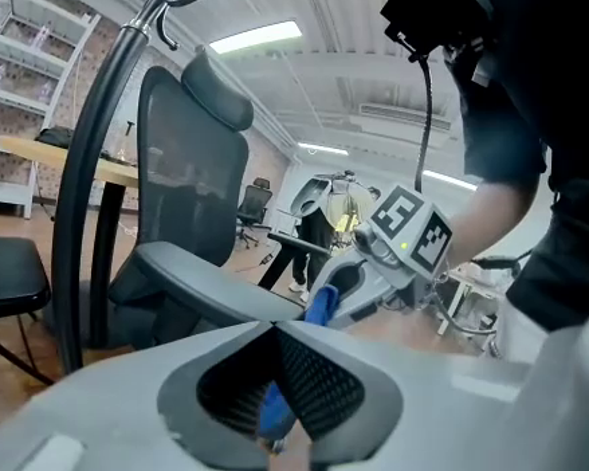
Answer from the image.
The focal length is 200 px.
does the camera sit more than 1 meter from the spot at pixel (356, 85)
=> Yes.
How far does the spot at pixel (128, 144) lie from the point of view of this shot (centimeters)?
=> Depth: 74.3 centimeters.
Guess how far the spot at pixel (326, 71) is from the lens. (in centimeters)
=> About 228.2 centimeters.
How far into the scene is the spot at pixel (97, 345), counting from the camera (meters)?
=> The spot at pixel (97, 345) sits about 0.527 meters away.
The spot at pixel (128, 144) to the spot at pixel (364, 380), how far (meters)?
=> ~1.188 meters
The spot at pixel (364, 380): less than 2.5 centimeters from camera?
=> No.
